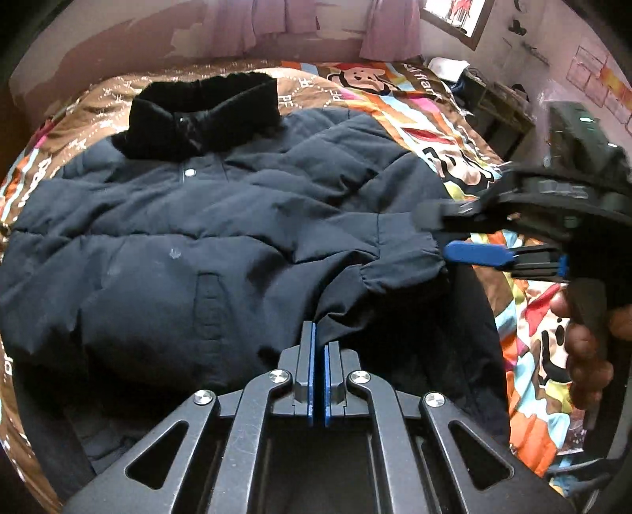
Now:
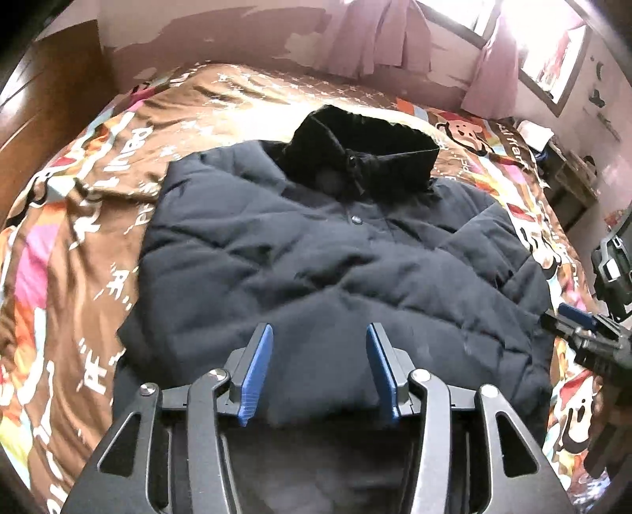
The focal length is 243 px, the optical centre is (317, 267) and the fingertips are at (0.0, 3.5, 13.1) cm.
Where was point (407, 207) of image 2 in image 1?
[245, 146]
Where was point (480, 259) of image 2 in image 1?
[317, 165]
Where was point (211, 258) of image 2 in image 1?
[34, 245]
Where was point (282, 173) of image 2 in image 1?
[119, 156]
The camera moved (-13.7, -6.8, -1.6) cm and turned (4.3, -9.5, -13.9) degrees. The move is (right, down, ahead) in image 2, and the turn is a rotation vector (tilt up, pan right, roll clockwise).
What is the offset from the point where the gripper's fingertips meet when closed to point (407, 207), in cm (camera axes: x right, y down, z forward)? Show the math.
Same point in image 1: (245, 146)
Lens distortion: too large to triangulate
Depth by eye ~ 32.6 cm
Right of the camera ~ 12.9 cm
Down from the camera ~ -8.5 cm
From the fingertips = (right, down, depth) - fingertips = (12.9, -8.5, 32.6) - (0.0, 3.5, 13.1) = (12.9, -12.0, 19.5) cm
Between the fingers? no
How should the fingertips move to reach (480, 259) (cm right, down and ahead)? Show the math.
Same point in image 1: (317, 165)
Lens distortion: too large to triangulate
Depth by eye ~ 24.7 cm
Right of the camera ~ 19.9 cm
Down from the camera ~ -0.9 cm
From the fingertips = (right, down, depth) - fingertips = (19.9, -0.9, 24.7) - (0.0, 3.5, 13.1) = (19.9, -4.4, 11.6) cm
Between the fingers? no
